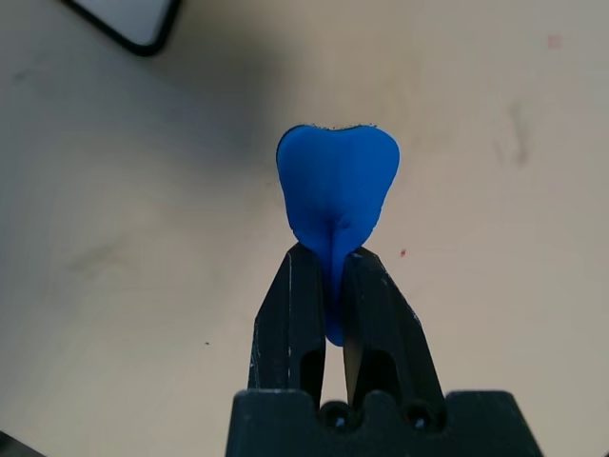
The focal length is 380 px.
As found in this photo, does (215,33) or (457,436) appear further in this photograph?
(215,33)

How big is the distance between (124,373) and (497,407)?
20.5cm

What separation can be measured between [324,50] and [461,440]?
0.608 ft

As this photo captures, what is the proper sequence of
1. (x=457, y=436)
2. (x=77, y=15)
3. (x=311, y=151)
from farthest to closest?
(x=77, y=15), (x=311, y=151), (x=457, y=436)

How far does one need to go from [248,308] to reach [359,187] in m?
0.138

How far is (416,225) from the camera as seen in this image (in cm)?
22.7

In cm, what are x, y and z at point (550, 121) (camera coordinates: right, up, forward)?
(14.9, 6.3, 22.0)

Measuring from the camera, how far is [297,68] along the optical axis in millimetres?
198

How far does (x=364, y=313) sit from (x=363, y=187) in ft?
0.114

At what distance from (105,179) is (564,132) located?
26.3cm

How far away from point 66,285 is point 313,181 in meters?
0.163

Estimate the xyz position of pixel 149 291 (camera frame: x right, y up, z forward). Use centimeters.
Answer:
(-8.2, -3.5, 20.6)

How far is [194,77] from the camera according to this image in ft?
0.632

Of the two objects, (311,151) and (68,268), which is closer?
(311,151)

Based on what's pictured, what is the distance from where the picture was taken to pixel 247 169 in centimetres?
20.7

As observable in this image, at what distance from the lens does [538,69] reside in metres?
0.212

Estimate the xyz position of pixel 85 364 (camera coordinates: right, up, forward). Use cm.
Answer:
(-11.8, -7.5, 20.4)

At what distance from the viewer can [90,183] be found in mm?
190

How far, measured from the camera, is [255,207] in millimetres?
211

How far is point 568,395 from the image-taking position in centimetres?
28.8

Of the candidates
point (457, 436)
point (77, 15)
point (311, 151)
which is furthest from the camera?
point (77, 15)

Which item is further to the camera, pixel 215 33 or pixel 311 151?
pixel 215 33

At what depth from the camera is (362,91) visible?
7.90 inches
